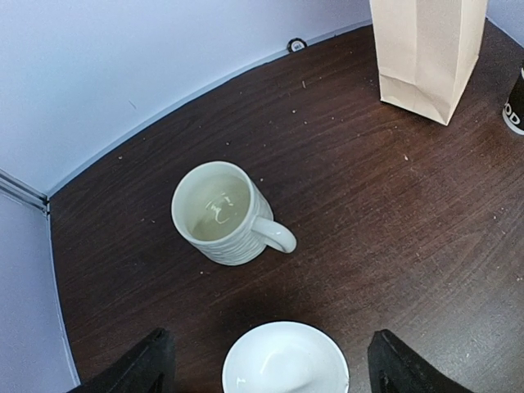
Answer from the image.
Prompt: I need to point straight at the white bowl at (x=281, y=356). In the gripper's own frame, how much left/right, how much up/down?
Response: 1.1 cm right; 17.3 cm down

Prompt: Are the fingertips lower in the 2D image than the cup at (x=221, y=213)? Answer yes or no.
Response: yes

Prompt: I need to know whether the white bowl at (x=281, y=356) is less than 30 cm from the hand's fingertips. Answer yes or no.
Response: yes

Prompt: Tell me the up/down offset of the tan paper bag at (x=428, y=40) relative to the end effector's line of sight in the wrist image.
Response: 16.0 cm up

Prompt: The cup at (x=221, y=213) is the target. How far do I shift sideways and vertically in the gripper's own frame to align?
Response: 6.4 cm left; 6.5 cm down

